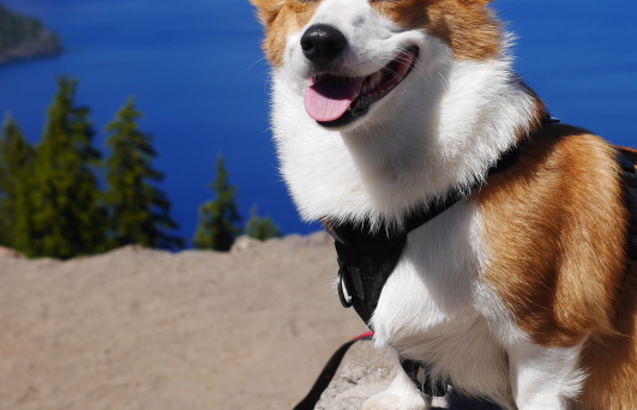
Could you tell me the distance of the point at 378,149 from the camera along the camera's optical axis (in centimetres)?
273

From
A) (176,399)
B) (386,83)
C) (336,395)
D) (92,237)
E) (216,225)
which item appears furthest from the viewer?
(216,225)

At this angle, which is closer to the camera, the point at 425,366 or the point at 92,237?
the point at 425,366

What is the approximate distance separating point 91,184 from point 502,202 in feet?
111

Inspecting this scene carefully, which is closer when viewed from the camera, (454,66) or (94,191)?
(454,66)

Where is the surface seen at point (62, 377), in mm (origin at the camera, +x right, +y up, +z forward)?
(-3329, -2246, 9246)

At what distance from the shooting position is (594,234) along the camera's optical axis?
2.75 m

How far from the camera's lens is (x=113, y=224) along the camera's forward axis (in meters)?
33.5

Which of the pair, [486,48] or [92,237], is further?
[92,237]

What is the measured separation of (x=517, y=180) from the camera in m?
2.65

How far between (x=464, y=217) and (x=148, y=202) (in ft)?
106

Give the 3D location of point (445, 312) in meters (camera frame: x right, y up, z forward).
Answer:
(0.50, -0.42, 2.63)

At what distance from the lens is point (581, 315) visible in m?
2.71

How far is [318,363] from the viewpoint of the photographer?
910 cm

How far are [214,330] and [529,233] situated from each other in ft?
26.3

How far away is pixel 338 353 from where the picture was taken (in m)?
4.50

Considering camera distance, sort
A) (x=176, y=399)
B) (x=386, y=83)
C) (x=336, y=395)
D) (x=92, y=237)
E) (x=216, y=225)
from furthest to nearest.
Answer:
(x=216, y=225) > (x=92, y=237) > (x=176, y=399) > (x=336, y=395) > (x=386, y=83)

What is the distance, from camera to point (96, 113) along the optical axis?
81588 millimetres

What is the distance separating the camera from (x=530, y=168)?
2.70 meters

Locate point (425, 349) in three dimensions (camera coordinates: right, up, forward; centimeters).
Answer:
(45, -60, 283)

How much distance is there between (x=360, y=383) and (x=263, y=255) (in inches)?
314

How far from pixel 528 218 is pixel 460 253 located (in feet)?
1.01

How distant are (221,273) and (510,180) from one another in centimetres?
935
